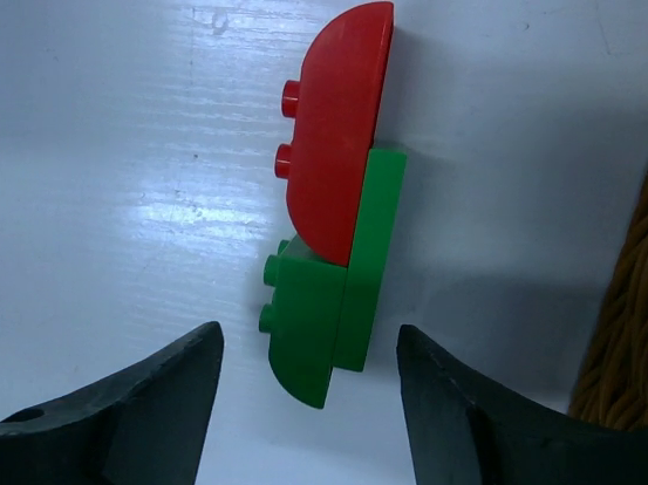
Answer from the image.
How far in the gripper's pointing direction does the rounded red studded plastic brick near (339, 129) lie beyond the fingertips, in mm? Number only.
16
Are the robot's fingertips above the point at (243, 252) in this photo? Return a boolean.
False
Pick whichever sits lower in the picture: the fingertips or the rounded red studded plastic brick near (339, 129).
The fingertips
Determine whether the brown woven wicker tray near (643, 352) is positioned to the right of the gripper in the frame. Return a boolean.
True
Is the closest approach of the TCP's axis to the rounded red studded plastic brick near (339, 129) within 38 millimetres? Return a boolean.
False
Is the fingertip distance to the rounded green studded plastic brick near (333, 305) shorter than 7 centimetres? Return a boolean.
True
